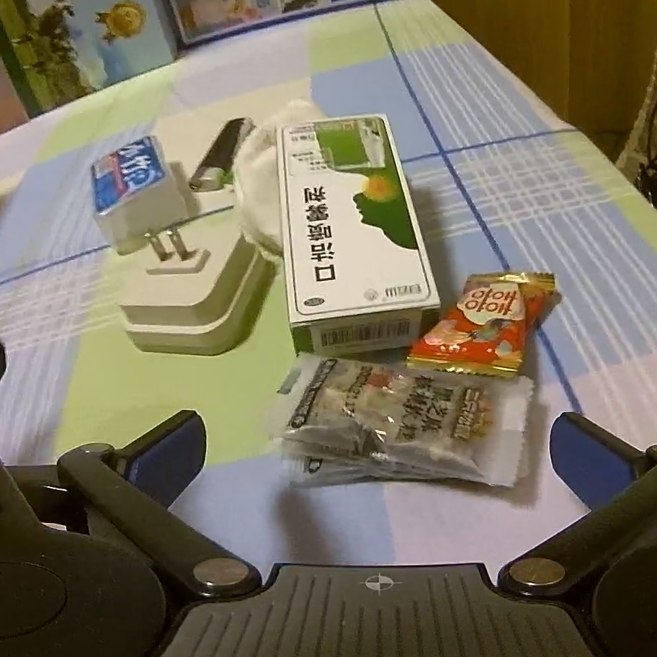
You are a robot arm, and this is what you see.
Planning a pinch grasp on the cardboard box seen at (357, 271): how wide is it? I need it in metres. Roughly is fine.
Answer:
I'd estimate 0.06 metres.
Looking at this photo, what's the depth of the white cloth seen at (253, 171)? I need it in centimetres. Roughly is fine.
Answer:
Maybe 27 centimetres.
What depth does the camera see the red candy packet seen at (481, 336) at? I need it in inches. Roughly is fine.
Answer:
Approximately 8 inches.
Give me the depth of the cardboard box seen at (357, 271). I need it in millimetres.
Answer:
207 millimetres from the camera.
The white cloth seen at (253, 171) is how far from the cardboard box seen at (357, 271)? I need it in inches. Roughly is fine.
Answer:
About 4 inches, straight-line.
